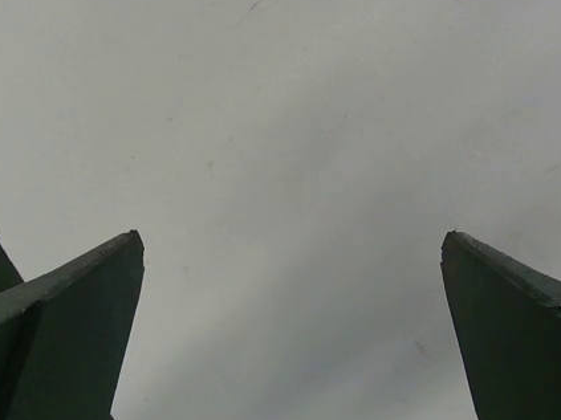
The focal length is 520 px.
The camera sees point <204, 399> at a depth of 302 millimeters.
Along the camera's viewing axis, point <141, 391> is 307 millimeters out.
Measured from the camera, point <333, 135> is 313 millimeters away.
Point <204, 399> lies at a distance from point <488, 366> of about 220 millimeters.
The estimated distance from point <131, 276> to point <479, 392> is 92 millimeters.
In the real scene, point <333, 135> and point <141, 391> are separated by 188 millimeters, point to point.
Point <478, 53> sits 309 millimeters from the camera.
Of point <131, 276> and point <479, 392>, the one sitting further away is point <131, 276>.
